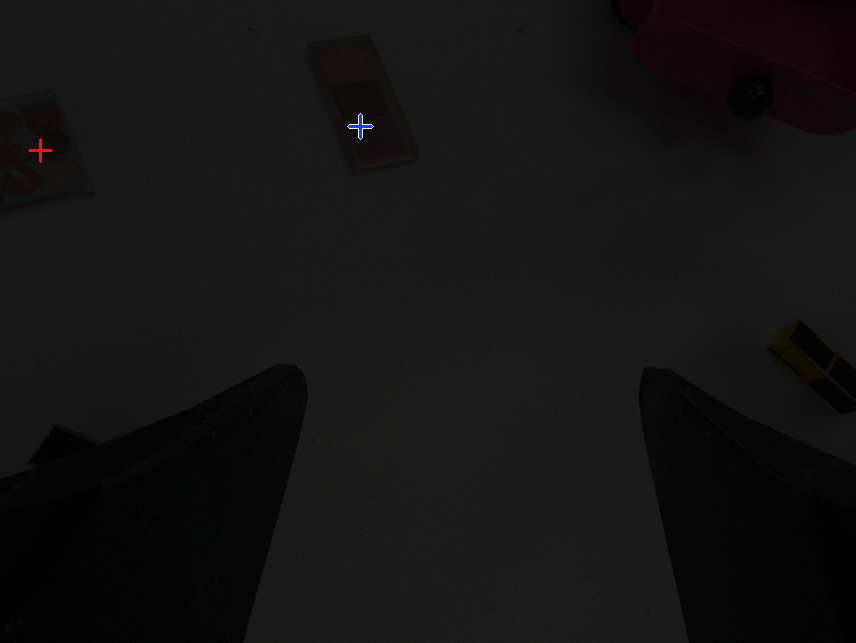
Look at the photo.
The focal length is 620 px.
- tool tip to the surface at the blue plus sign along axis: 28.2 cm
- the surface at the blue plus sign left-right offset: left: 8.6 cm
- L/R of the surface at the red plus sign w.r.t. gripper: left
